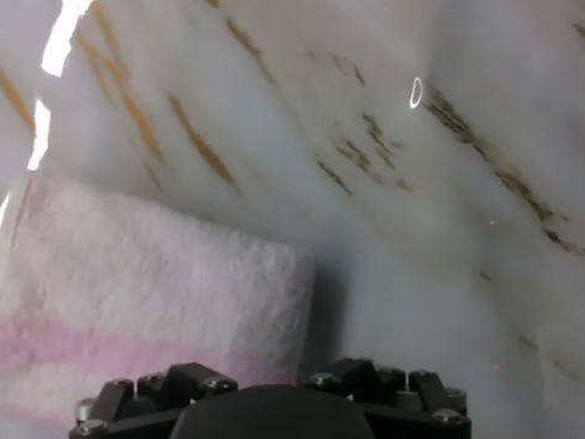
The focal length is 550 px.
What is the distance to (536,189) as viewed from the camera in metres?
0.33

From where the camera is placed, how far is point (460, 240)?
0.33m

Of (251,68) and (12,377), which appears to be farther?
(251,68)

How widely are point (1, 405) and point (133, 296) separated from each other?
85 mm

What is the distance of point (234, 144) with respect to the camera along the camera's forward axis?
13.30 inches

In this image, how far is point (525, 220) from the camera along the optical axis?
33.0cm

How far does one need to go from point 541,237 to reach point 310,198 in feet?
0.45

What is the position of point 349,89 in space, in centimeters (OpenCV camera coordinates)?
(3.5, -7.9, 33.6)

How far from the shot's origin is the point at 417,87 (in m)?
0.33

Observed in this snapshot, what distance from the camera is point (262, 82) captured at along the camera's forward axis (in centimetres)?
33.8

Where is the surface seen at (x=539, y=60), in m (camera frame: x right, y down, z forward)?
(0.147, -0.095, 0.332)

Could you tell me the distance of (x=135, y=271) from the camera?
28.4 centimetres

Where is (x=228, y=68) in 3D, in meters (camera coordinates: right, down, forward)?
(-0.040, -0.093, 0.340)

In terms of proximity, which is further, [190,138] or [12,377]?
[190,138]

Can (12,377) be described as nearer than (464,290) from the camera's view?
Yes

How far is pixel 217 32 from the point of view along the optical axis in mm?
341

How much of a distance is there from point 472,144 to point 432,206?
44mm

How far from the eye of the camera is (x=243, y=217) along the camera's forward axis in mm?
336

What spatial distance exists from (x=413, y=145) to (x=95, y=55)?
0.20 m

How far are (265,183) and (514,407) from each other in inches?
7.76

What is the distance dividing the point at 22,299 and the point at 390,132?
0.738 ft
